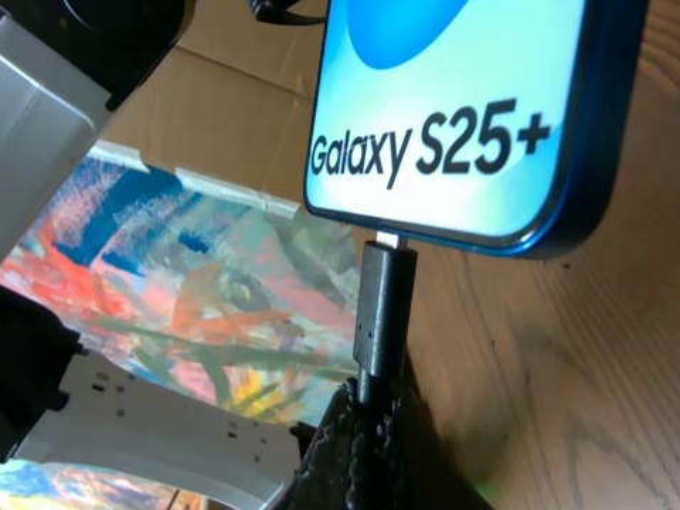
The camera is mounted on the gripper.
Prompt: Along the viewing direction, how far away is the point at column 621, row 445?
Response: around 29.4 centimeters

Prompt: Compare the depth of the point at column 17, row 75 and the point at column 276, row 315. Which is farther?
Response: the point at column 276, row 315

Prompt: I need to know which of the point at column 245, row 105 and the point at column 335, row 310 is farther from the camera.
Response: the point at column 335, row 310

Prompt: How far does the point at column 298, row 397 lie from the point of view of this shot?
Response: around 126.0 centimeters

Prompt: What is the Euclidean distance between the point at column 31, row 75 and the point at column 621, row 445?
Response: around 38.6 centimeters

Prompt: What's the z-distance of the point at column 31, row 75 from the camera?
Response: around 19.5 centimeters

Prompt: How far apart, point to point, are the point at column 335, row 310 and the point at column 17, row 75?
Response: around 92.5 centimeters

